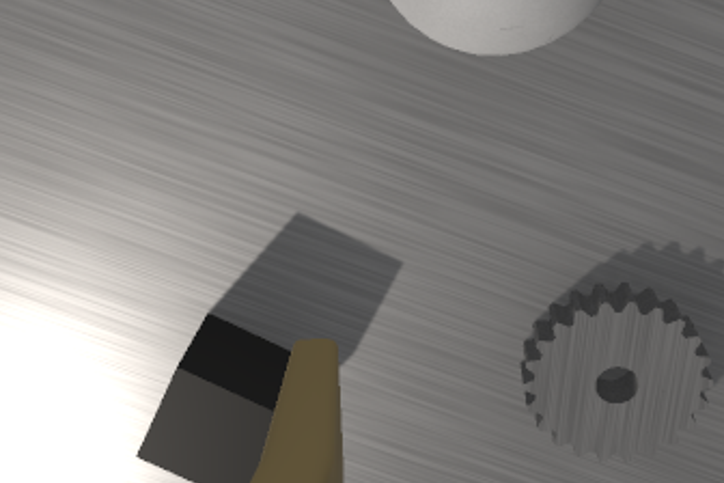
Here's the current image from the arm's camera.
Question: Quick check: fingertips to the gear, along the approach axis, how far? (Unit: cm) Use a full sentence.
Answer: The approach depth from the fingertips to the gear is about 12.4 centimetres.

Question: Quick check: fingertips to the block, along the approach axis, how far? (Unit: cm) Use a full sentence.
Answer: The approach depth from the fingertips to the block is about 11.5 centimetres.

Question: Quick check: fingertips to the spot at <18, 143>, along the approach axis, how far? (Unit: cm) Use a full sentence.
Answer: The approach depth from the fingertips to the spot at <18, 143> is about 16.7 centimetres.

Question: Quick check: fingertips to the spot at <98, 333>, along the approach axis, how far? (Unit: cm) Use a full sentence.
Answer: The approach depth from the fingertips to the spot at <98, 333> is about 15.3 centimetres.

Question: Give the horizontal offset in the image from the fingertips to the gear. (Unit: cm) Use a full sentence.
Answer: The TCP must translate sideways to align with the gear, by 5.0 centimetres to the right.

Question: left/right distance from the fingertips to the block
(Unit: cm) Use a full sentence.
Answer: The left/right displacement of the block relative to the tool tip is 6.7 centimetres to the left.

